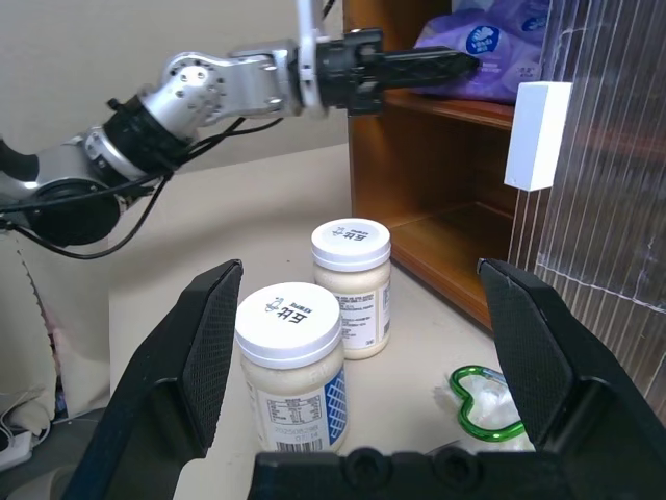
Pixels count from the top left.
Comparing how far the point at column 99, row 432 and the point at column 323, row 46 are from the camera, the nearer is the point at column 99, row 432.
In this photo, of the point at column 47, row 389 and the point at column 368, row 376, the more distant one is the point at column 47, row 389.
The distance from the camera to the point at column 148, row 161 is 33.0 centimeters.
